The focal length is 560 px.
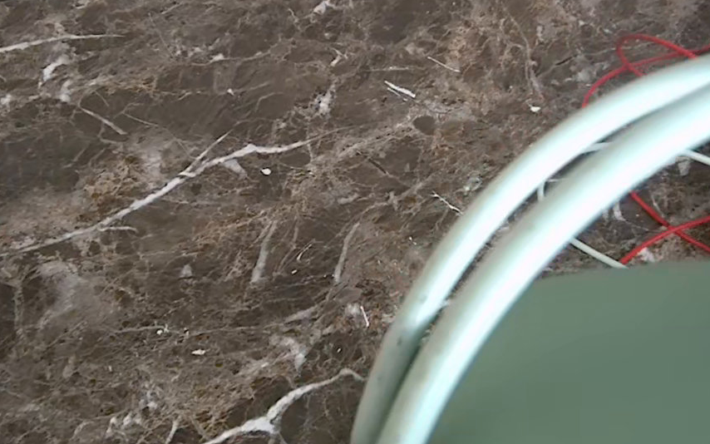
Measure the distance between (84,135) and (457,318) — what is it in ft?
1.330

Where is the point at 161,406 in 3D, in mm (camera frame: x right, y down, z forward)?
(-113, 99, 341)

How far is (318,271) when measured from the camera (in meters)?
0.371

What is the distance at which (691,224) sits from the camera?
14.92 inches

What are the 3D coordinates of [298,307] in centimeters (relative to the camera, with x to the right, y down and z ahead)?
(-3.6, 4.9, 36.2)

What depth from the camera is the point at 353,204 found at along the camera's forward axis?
1.272 feet

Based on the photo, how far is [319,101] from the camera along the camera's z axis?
0.419 meters

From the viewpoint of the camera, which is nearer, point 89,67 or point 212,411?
point 212,411

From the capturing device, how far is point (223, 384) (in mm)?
346

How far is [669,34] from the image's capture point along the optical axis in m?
0.444

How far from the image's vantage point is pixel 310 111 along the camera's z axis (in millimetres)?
416

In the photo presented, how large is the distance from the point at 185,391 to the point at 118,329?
0.188 feet

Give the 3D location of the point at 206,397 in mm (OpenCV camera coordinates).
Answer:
(-87, 95, 343)

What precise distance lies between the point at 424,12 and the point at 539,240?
0.423 meters

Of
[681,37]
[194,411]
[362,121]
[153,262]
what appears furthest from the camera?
[681,37]

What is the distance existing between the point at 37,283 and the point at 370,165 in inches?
9.03

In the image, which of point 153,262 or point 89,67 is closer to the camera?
point 153,262

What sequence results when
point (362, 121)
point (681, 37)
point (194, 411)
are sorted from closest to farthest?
point (194, 411)
point (362, 121)
point (681, 37)

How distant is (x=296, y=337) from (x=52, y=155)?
0.714 ft

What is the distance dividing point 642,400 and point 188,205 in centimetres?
35.6

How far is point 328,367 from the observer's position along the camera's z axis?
0.349 m

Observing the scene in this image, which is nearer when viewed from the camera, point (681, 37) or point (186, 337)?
point (186, 337)

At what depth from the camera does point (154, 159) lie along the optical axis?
1.315ft
